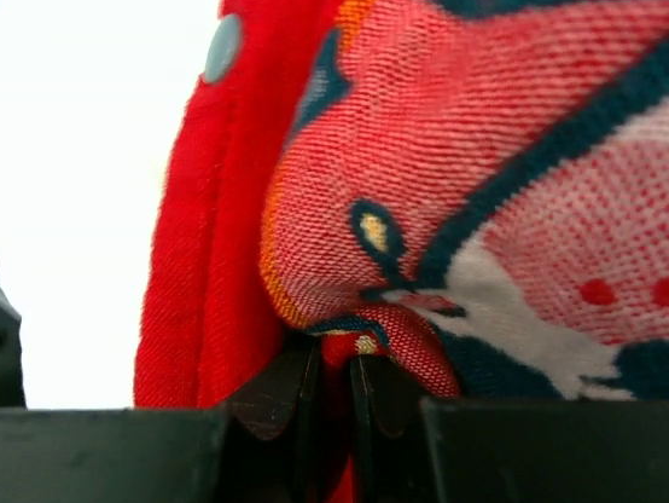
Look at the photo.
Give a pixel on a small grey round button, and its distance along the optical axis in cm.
x=222, y=46, 12 cm

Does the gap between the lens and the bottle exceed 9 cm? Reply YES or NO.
Bottle not found

